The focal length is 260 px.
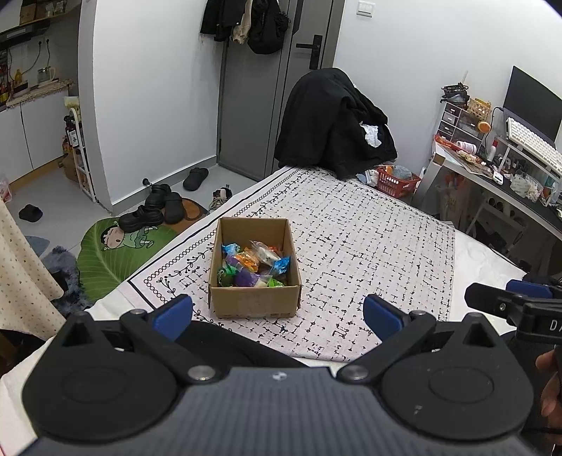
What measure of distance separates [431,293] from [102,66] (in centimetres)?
157.1

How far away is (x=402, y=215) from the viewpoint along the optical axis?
0.807 m

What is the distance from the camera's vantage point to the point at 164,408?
0.044m

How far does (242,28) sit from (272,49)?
0.218m

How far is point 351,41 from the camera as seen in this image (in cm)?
103.8

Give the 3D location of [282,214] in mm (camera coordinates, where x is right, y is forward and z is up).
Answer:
(12, 741, 53)

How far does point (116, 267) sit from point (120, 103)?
833mm

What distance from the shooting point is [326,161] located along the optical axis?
0.934 metres

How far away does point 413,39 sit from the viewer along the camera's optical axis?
0.855 metres

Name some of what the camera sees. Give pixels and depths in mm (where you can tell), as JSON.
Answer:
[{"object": "cluttered desk", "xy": [499, 168]}, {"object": "red basket", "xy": [397, 181], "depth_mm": 891}, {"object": "green mat", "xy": [116, 253], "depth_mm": 1112}, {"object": "small brown cardboard box", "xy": [255, 306], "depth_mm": 443}]

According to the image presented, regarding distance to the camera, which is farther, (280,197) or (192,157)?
(192,157)

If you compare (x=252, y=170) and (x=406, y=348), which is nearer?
(x=406, y=348)

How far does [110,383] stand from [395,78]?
1.402 meters

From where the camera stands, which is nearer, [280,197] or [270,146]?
[280,197]

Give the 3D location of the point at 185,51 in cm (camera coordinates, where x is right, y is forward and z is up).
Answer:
(-54.9, 119.4, 107.6)

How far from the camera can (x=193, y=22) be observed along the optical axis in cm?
110.0

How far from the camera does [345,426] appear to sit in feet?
0.137

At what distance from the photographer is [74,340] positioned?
66 millimetres
